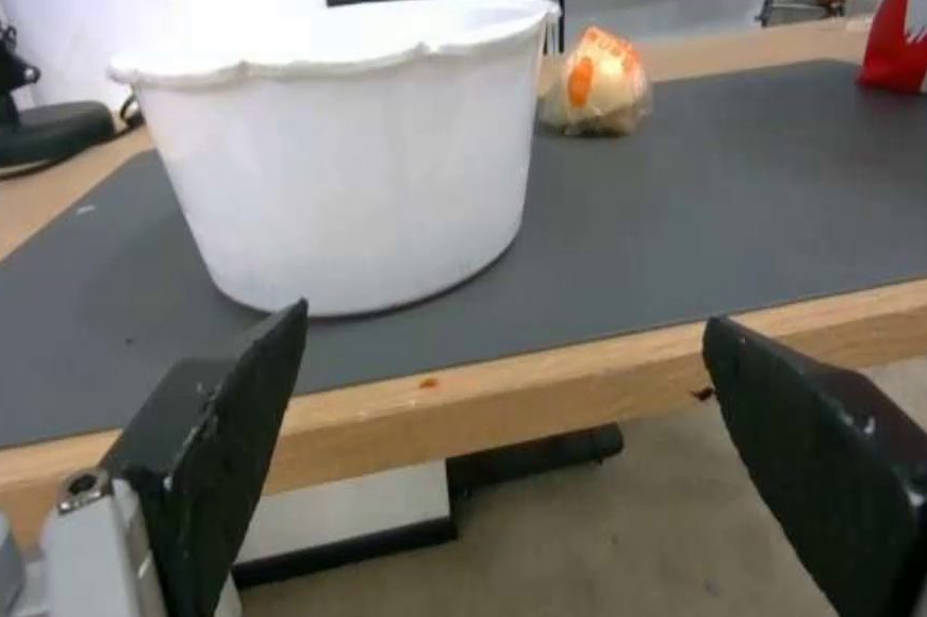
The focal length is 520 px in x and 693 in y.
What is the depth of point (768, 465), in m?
0.102
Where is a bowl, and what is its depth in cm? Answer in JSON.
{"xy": [358, 183], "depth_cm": 22.6}
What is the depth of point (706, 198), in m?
0.335
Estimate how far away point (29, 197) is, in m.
0.458
